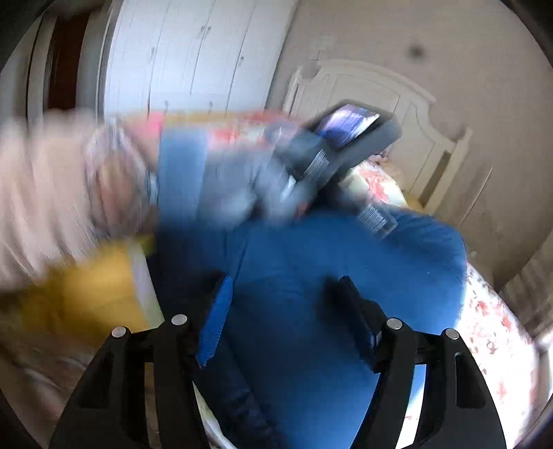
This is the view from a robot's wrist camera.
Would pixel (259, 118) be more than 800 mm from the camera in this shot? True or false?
true
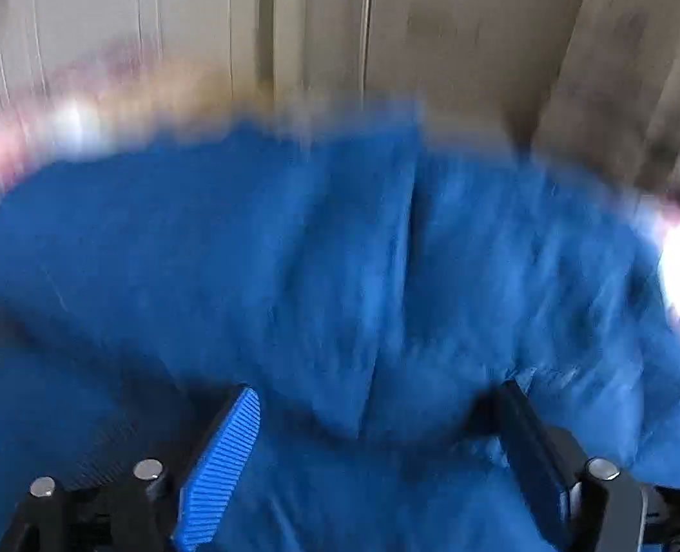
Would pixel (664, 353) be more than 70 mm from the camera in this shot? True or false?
true
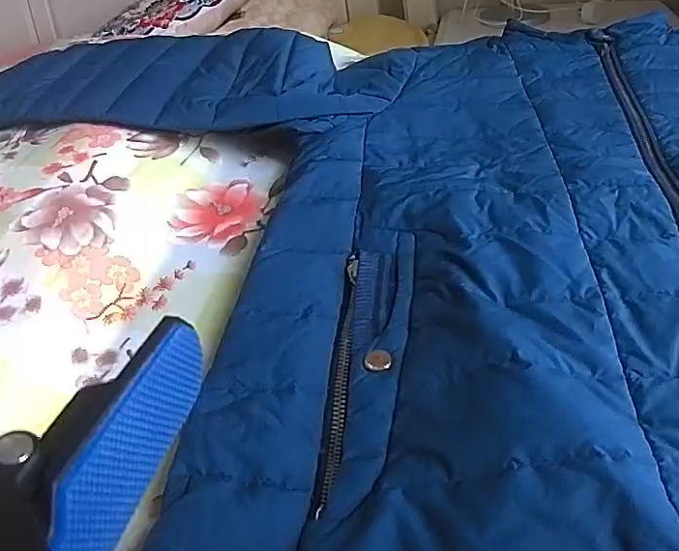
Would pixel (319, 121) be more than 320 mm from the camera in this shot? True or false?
true
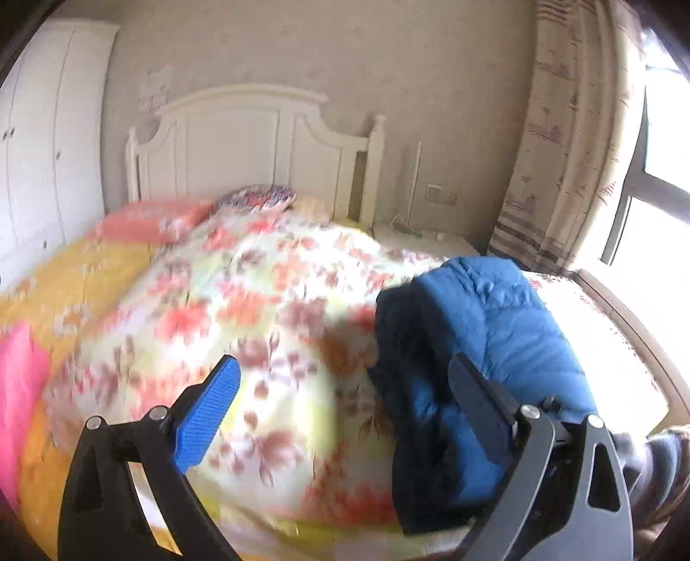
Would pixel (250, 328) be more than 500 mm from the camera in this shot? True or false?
false
